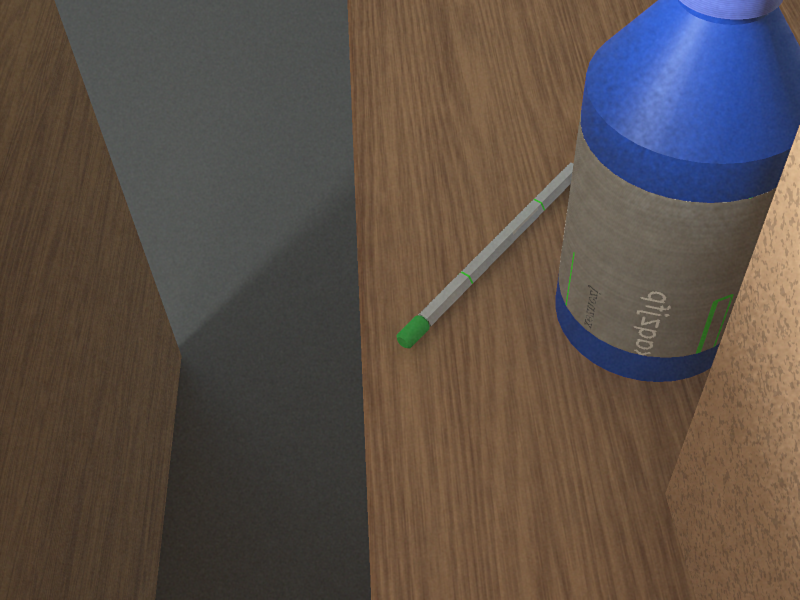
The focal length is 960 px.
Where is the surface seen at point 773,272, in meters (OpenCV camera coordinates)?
(0.084, -0.006, 0.216)

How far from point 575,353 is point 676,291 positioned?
5.8 cm

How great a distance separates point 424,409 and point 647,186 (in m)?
0.114

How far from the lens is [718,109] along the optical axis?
26.1 cm

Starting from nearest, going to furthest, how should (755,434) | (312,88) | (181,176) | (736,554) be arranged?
(755,434)
(736,554)
(181,176)
(312,88)

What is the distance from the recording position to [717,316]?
320 millimetres

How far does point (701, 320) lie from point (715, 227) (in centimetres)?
4.6

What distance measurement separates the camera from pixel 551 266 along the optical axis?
0.382 metres

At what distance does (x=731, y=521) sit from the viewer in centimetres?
25.7

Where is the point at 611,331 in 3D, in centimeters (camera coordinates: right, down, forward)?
(7.3, 1.1, 33.2)

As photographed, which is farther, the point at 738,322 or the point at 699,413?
the point at 699,413

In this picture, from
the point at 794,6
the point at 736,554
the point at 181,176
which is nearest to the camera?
the point at 736,554

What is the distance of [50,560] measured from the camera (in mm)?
814

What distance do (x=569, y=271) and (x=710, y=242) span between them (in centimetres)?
6.0

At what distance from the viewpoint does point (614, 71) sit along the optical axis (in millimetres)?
277

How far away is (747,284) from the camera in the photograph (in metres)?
0.231

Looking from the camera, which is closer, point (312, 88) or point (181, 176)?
point (181, 176)

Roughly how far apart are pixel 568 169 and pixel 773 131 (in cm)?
14.7

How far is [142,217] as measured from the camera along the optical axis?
1.546m

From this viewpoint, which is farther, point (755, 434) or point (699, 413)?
point (699, 413)

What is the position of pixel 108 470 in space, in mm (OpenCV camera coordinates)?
(-300, 176, 991)

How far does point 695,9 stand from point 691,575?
0.550ft

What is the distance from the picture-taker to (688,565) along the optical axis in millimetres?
299
